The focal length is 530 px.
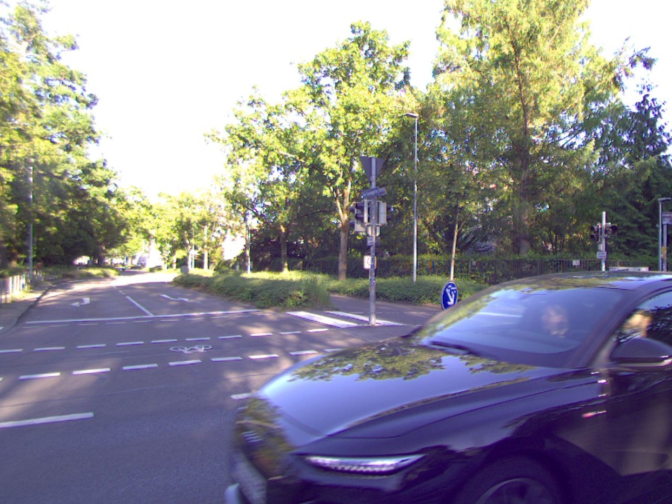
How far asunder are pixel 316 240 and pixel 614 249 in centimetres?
2776

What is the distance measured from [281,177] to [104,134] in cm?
1707

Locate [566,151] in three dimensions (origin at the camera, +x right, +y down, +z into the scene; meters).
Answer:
(10.99, -4.61, 24.50)

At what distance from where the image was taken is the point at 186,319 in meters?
14.9

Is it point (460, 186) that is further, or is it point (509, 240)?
point (509, 240)

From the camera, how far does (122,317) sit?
626 inches

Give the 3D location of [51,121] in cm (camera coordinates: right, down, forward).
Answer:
(-2292, -1015, 4621)

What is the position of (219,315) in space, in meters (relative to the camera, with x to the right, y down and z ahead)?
(-3.32, 1.76, 15.83)

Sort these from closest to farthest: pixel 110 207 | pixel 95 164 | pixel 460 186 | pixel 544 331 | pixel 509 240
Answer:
pixel 544 331
pixel 460 186
pixel 509 240
pixel 95 164
pixel 110 207

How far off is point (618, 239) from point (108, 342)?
25322 mm

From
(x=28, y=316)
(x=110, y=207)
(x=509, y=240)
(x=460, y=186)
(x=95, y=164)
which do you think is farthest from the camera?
(x=110, y=207)

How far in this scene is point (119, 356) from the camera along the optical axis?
9.53 meters

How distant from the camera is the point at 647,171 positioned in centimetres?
2683

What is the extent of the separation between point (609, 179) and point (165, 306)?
2075cm

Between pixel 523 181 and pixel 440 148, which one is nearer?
pixel 440 148

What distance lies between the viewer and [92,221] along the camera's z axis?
221 ft

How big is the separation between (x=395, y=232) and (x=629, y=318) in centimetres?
4284

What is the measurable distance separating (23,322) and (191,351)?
291 inches

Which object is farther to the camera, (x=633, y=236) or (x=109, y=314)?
(x=633, y=236)

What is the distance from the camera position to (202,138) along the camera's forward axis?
28748 millimetres

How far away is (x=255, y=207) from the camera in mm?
51763

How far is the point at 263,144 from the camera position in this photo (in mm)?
30358

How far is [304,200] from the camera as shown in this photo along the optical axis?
133 ft
